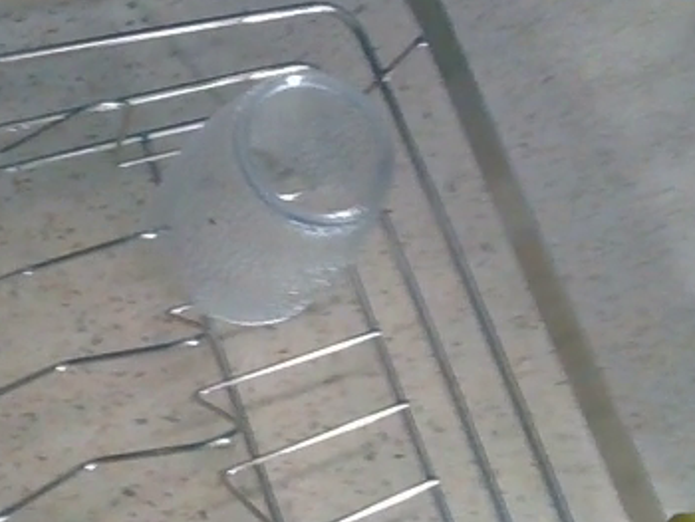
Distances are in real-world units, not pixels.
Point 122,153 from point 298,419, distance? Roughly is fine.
Around 0.13 metres

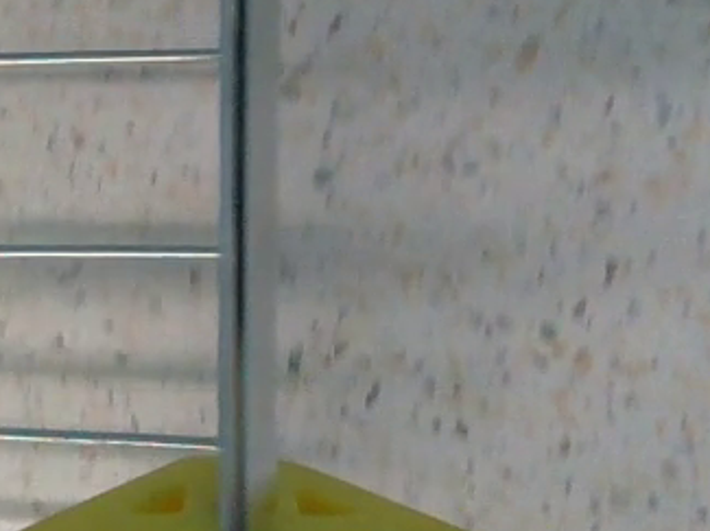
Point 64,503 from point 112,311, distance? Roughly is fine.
Around 0.04 metres

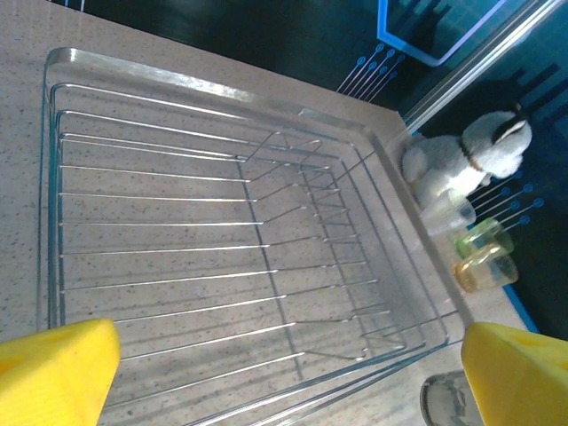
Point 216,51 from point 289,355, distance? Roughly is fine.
Around 0.50 metres

